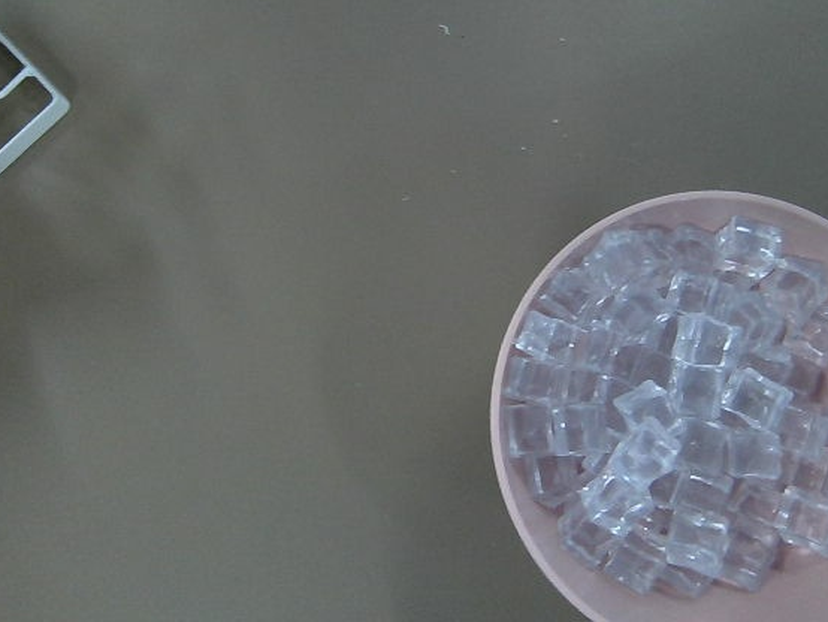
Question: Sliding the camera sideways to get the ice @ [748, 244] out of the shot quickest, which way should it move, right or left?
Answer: left

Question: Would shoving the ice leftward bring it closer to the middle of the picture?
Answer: yes

